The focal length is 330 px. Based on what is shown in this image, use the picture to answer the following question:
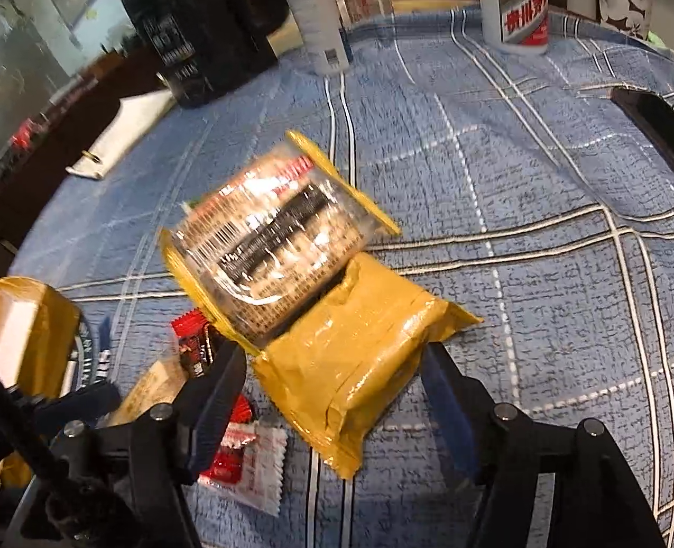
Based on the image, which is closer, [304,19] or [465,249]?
[465,249]

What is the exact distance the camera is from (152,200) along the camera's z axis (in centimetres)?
25.4

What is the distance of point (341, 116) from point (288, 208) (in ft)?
0.43

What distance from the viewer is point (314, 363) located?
4.59 inches

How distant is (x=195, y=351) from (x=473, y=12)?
409mm

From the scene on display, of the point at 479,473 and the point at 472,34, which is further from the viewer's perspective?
the point at 472,34

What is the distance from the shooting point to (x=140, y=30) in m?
0.25

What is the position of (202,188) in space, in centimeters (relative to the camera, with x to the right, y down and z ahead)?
(-10.6, -6.8, 23.7)

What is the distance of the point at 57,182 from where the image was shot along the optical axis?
35.16 inches

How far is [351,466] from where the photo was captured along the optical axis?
0.11 m

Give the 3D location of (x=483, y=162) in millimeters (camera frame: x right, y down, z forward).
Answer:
(82, -62, 161)

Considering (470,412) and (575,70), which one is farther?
(575,70)

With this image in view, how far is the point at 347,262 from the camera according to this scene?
13.8cm

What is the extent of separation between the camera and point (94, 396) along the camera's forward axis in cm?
12.2

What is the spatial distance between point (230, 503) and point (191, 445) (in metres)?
0.08

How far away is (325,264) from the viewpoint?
137 millimetres

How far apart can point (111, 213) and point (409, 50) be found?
351 mm

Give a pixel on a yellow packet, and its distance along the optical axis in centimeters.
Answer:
[356, 358], 11.2 centimeters
